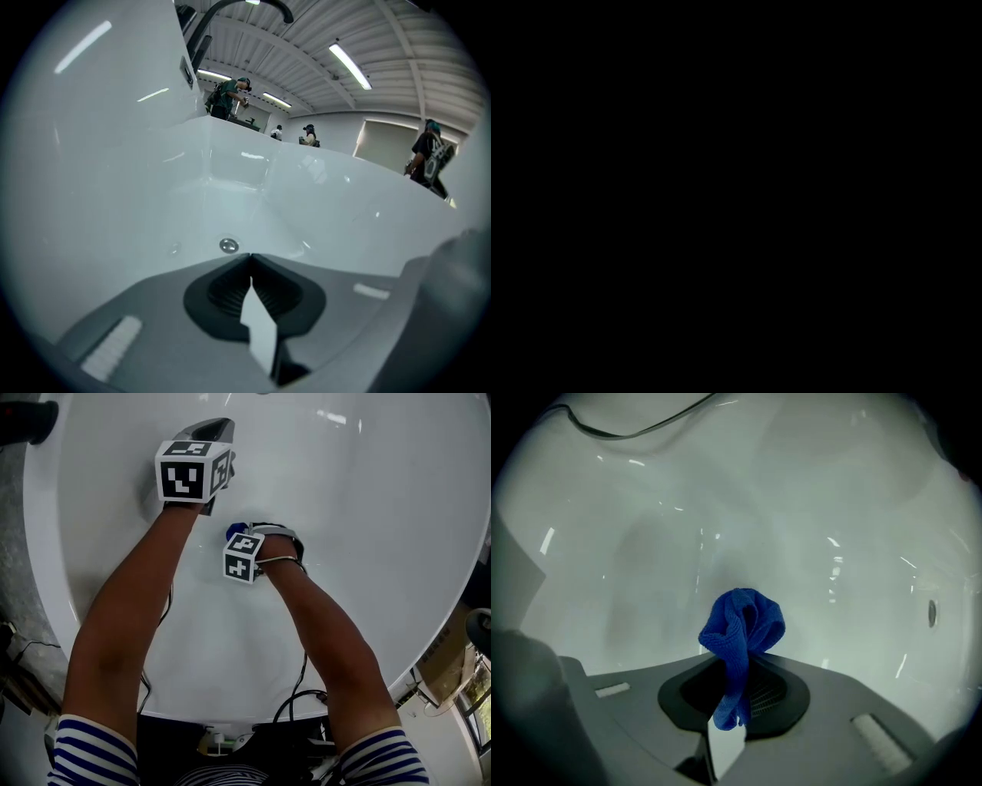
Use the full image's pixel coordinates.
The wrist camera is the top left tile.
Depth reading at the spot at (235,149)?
Approx. 0.823 meters.
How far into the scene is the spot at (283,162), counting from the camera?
Approx. 0.806 meters.
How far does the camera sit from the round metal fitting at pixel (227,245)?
Approx. 0.367 meters.
